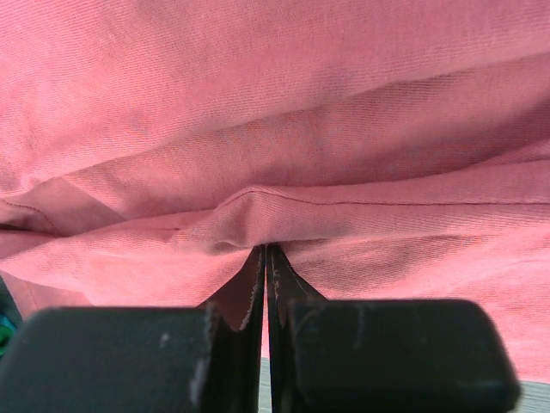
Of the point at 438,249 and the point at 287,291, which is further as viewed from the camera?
the point at 438,249

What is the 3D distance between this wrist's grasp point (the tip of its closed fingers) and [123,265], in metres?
0.07

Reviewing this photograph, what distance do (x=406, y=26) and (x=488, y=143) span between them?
43mm

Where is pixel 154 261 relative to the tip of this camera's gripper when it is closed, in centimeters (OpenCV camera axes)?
(-5.1, 0.6, 0.2)

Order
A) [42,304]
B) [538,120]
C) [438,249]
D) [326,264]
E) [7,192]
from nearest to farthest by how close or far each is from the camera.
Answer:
[538,120] < [438,249] < [326,264] < [7,192] < [42,304]

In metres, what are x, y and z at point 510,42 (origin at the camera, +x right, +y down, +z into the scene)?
(0.055, -0.039, 0.078)

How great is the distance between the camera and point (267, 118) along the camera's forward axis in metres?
0.11

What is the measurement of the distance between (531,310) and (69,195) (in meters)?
0.20

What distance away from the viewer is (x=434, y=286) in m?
0.13

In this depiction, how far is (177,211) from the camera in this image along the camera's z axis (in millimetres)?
144

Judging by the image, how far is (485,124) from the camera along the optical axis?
0.313 feet

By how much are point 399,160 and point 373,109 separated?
0.02 meters

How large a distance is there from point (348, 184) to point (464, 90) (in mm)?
44

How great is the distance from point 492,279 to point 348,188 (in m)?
0.06

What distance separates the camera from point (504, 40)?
78 millimetres

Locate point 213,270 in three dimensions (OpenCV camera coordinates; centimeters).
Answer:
(-2.8, 2.8, 15.1)

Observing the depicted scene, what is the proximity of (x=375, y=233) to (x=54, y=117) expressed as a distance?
0.415 ft

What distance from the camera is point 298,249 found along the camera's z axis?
13.2cm

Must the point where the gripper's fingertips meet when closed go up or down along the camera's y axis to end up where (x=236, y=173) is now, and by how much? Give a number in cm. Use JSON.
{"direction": "up", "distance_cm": 3.1}

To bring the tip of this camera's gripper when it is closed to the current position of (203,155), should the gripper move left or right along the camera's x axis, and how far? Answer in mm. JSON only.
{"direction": "left", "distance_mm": 23}

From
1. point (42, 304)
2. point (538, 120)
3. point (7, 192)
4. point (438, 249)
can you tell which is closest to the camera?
point (538, 120)

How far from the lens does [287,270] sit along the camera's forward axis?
11.0 cm

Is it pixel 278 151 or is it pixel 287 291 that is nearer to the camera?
pixel 287 291

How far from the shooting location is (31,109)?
13.0cm

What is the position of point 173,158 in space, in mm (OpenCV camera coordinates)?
(-39, -19, 129)

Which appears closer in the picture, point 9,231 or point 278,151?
point 278,151

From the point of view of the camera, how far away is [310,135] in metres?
0.11
